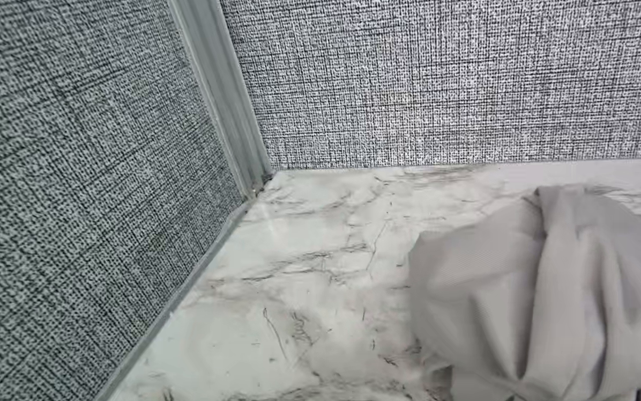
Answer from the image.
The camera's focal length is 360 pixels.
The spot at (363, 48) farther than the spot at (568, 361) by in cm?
approximately 33.2 cm

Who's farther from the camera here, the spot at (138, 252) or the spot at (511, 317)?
the spot at (138, 252)

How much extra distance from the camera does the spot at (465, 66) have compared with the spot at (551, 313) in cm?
approximately 28.7 cm

